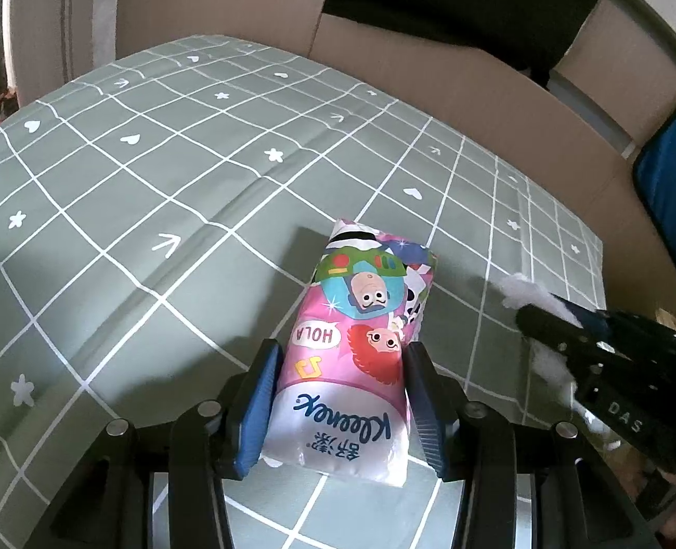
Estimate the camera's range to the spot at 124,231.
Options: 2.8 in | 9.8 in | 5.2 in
5.2 in

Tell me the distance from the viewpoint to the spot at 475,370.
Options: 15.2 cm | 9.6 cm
15.2 cm

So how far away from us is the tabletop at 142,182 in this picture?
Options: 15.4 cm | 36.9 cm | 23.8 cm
15.4 cm

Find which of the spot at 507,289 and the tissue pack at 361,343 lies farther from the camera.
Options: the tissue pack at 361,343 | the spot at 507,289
the spot at 507,289

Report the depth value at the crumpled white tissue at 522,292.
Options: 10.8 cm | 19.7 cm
19.7 cm

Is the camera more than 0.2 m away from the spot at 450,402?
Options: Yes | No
No

